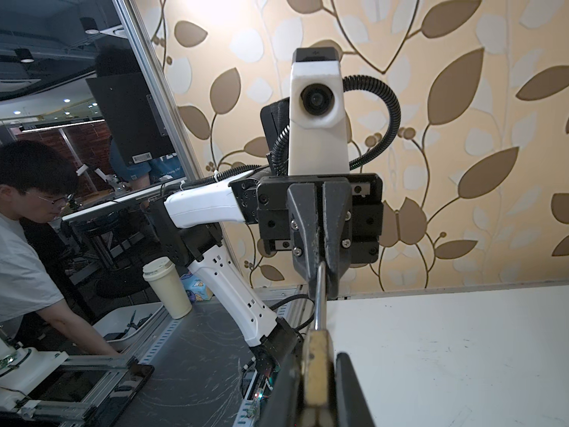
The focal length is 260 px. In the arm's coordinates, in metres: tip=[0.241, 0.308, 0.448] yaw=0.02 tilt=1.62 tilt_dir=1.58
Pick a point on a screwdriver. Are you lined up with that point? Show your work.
Screwdriver: pixel (317, 395)
Where the gripper would land if lowered vertically: (315, 368)
Gap right in the image ≈ 0.003 m
Gap up in the image ≈ -0.016 m
Image right, in the arm's axes = (cos(yaw), sin(yaw)) = (cos(0.02), sin(0.02)) = (1.000, 0.020)
Image up, in the arm's axes = (-sin(yaw), cos(yaw)) = (-0.020, 1.000)
Move = gap right · image right + gap up · image up = 0.003 · (1.000, 0.020) + (-0.016) · (-0.020, 1.000) = (0.003, -0.016) m
Target = tip + move = (0.241, 0.308) + (0.003, -0.016) = (0.244, 0.292) m
Length of the move = √(0.003² + (-0.016)²) = 0.016 m
Lined up (within 0.02 m)? 0.016 < 0.02, so yes
